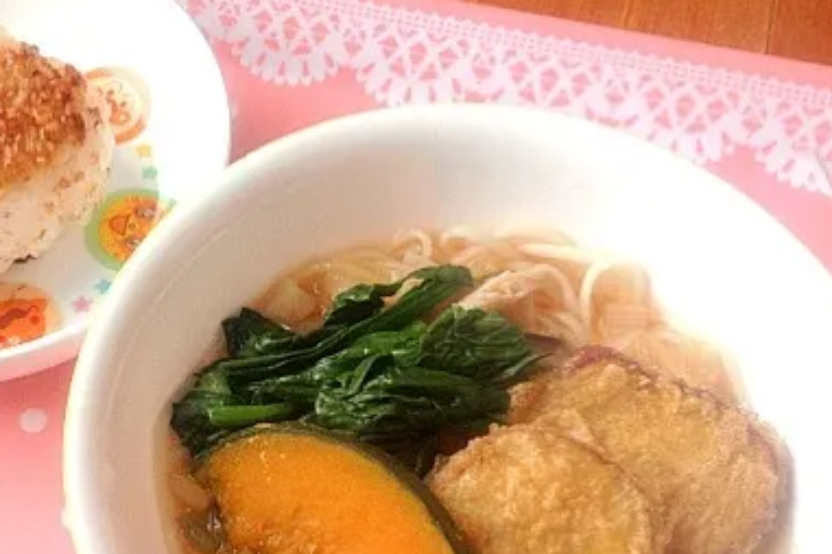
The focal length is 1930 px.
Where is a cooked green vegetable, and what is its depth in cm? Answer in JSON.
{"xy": [367, 371], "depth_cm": 37.6}
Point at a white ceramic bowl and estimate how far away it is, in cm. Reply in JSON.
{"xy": [693, 284], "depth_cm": 39.1}
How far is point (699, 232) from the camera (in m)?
0.383
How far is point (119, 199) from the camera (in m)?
0.463
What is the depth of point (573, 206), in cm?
39.7
